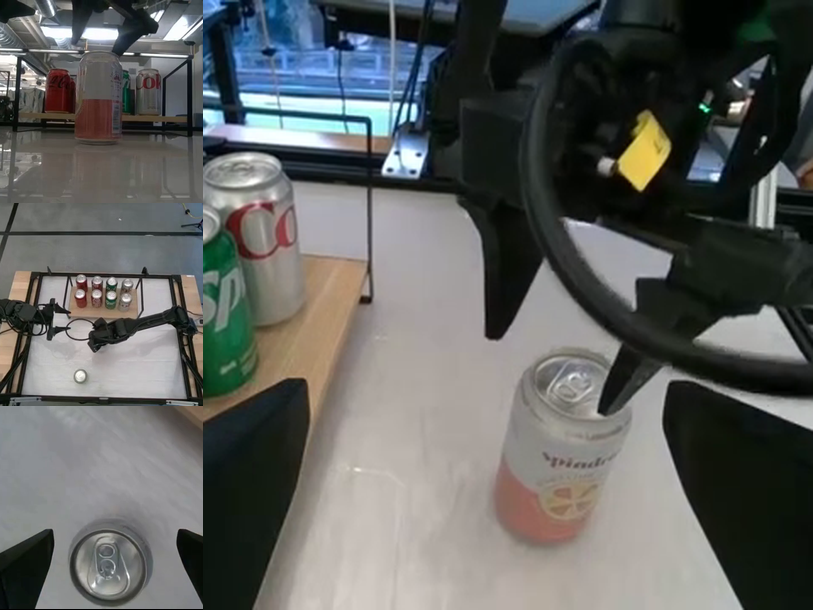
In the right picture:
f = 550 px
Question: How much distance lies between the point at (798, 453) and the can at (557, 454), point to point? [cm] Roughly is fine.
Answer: 23 cm

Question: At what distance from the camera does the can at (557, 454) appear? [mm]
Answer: 302 mm

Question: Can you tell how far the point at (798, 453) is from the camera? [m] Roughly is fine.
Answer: 0.08 m

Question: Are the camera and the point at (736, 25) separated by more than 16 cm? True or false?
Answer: True

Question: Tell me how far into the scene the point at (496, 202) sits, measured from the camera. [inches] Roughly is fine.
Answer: 11 in

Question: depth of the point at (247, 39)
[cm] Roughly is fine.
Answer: 235 cm

